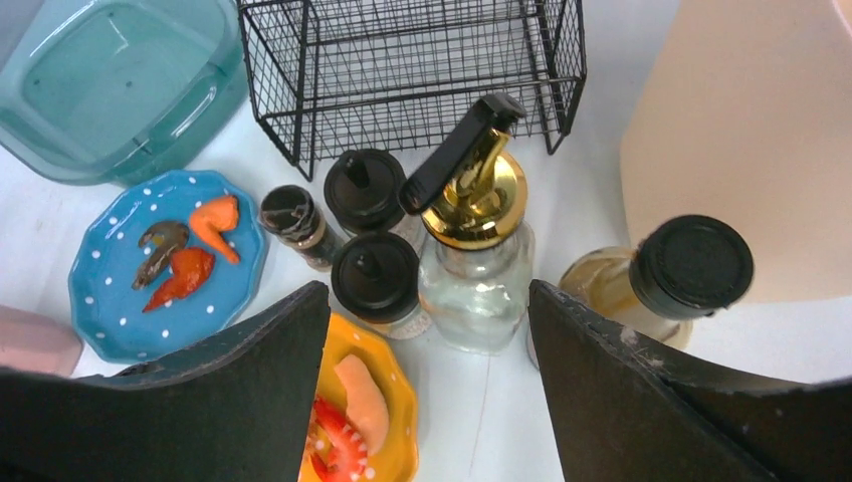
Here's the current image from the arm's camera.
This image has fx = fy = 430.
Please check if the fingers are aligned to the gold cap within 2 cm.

no

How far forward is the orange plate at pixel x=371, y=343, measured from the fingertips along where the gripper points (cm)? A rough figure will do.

8

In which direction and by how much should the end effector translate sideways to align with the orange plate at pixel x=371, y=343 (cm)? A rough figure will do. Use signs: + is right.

-5

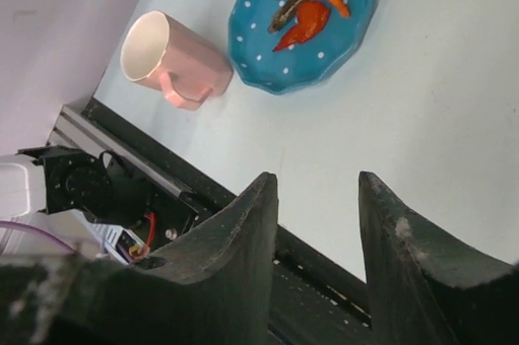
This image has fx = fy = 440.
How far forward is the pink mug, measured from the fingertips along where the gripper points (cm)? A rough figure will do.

27

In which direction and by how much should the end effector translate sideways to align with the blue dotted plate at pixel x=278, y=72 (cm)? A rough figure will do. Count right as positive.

-5

